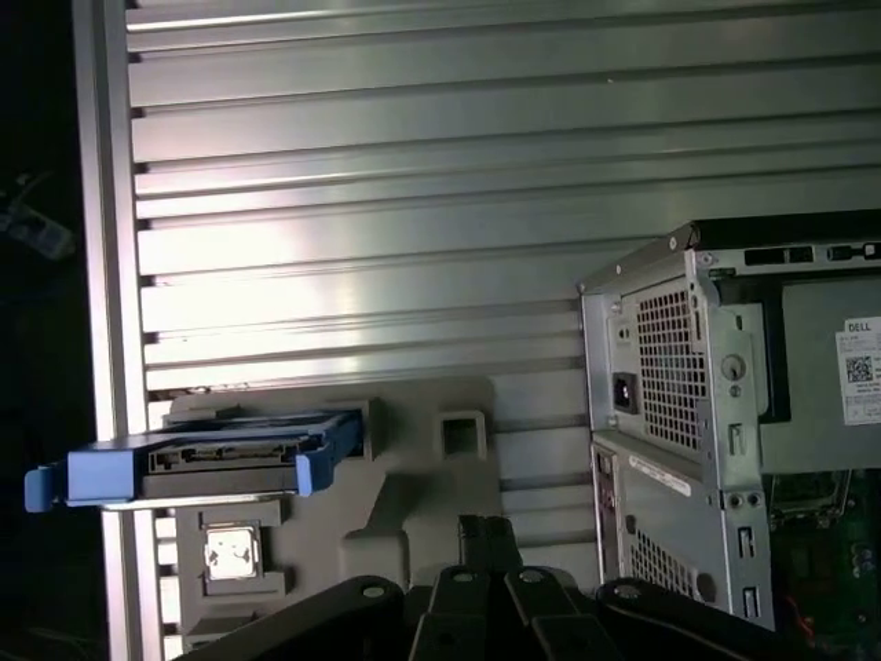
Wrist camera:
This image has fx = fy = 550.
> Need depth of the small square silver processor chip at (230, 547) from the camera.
The depth is 34.8 cm.
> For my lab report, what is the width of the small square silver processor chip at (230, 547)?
I'd say 3.4 cm.
